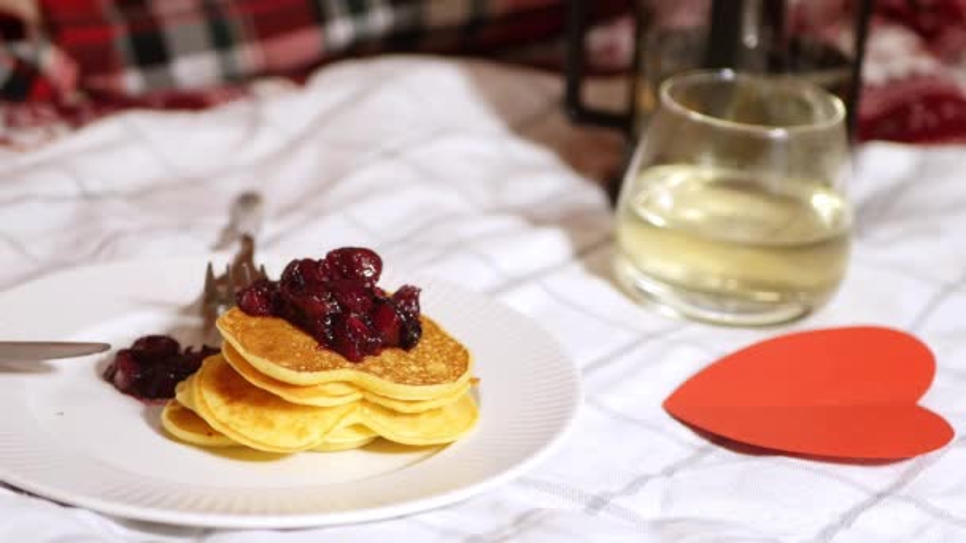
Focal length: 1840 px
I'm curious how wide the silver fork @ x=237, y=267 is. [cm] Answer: 2.3 centimetres
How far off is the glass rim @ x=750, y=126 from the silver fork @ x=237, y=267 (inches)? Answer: 8.6 inches
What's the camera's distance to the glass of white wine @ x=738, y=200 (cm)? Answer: 76.1 centimetres
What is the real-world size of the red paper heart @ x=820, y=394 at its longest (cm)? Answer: 10.7 centimetres
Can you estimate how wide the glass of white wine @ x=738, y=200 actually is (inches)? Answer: 3.7 inches
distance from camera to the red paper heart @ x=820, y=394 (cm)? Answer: 70.3 centimetres
